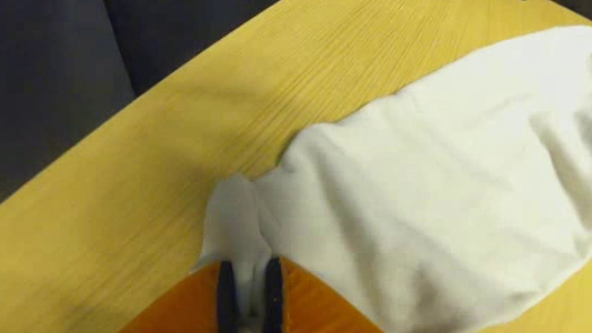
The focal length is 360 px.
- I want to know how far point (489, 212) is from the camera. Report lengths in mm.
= 184
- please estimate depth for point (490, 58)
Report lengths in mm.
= 269
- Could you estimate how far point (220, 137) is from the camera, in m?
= 0.210
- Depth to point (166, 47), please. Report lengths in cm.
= 51.5
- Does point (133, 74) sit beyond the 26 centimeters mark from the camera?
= Yes
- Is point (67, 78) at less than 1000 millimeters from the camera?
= Yes
